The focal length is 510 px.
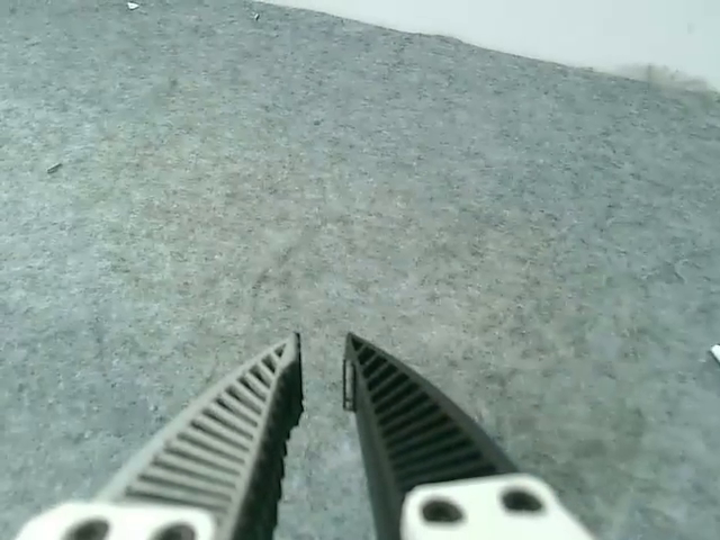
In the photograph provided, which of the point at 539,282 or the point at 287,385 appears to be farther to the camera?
the point at 539,282

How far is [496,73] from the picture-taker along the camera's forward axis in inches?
14.78

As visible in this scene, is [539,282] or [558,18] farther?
[558,18]

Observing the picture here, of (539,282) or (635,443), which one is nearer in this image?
(635,443)

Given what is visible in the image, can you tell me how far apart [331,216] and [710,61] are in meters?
0.291

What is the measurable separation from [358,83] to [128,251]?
197 mm

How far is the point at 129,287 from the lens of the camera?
0.844ft

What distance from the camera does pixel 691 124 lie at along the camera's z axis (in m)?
0.345

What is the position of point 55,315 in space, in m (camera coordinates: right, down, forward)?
(-0.146, 0.021, 0.247)

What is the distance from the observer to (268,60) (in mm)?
379

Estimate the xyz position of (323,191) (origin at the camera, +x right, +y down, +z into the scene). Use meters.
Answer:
(-0.021, -0.047, 0.301)

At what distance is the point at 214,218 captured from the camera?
0.938 ft

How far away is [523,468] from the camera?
20.9cm

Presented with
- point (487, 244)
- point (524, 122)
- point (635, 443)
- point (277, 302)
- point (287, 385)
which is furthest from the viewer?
point (524, 122)

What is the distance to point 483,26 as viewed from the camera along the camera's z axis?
385mm

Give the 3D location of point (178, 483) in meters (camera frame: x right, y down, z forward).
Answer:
(-0.029, 0.034, 0.081)

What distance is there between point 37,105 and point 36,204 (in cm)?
9.6

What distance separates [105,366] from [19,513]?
0.065 metres

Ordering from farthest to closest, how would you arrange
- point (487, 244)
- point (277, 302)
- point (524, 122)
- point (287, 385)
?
point (524, 122), point (487, 244), point (277, 302), point (287, 385)

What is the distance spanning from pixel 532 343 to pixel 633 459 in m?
0.062

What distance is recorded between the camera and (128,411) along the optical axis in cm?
22.0

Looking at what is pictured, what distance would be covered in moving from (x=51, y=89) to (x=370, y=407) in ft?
1.180

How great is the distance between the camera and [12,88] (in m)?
0.352
